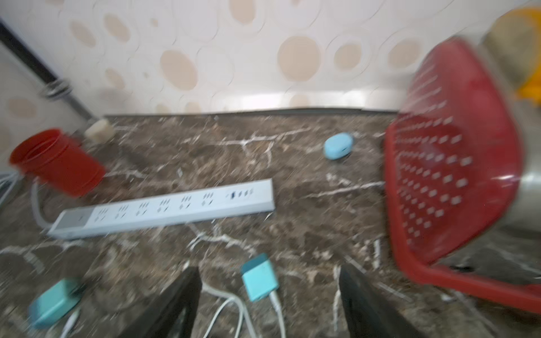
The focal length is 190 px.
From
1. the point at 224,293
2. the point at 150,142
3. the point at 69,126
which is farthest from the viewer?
the point at 69,126

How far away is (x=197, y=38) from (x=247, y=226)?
437mm

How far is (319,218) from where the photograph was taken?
0.318 meters

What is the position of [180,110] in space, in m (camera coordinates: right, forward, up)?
(-0.295, 0.626, 0.178)

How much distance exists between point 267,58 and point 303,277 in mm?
451

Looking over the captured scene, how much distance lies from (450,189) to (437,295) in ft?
0.502

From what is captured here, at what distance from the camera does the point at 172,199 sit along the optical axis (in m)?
0.352

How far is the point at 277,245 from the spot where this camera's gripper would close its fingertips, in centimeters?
21.9

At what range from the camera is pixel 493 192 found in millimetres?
138

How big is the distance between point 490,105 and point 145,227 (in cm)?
48.4

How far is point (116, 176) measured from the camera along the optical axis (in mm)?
461

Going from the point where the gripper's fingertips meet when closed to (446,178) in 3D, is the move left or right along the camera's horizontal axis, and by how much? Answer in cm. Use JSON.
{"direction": "right", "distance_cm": 16.4}

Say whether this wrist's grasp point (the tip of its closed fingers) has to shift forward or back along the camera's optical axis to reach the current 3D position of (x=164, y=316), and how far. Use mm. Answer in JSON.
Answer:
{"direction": "back", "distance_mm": 30}

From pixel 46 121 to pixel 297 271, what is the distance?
0.877 m

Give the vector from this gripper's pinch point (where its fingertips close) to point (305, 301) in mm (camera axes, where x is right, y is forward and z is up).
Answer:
(48, 159, -117)

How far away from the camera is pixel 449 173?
17.4 centimetres

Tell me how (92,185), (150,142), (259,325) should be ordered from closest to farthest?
(259,325), (92,185), (150,142)

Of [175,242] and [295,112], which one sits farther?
[295,112]

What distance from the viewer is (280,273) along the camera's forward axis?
0.279 metres

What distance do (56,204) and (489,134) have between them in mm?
729

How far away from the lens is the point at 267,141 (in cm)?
44.8

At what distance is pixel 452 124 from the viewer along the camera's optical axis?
0.584 ft

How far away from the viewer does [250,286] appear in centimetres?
25.2

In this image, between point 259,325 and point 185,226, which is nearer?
point 259,325

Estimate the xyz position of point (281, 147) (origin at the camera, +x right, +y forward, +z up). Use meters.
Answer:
(0.026, 0.429, 0.043)

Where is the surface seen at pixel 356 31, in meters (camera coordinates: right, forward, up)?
(0.178, 0.390, 0.263)
